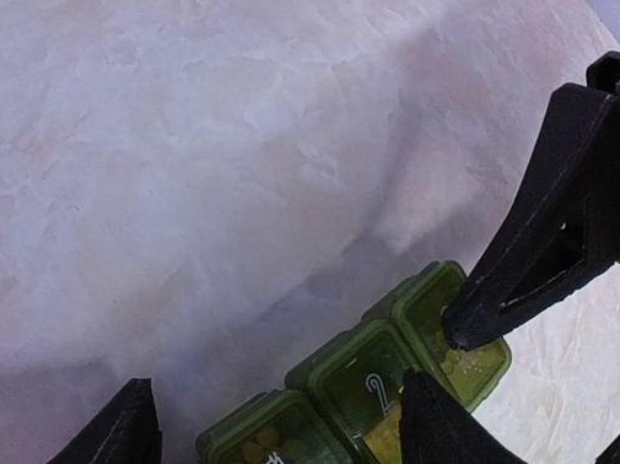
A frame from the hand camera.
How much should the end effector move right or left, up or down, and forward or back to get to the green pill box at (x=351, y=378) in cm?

1.7 cm to the right, then 0.5 cm up, then 0.2 cm forward.

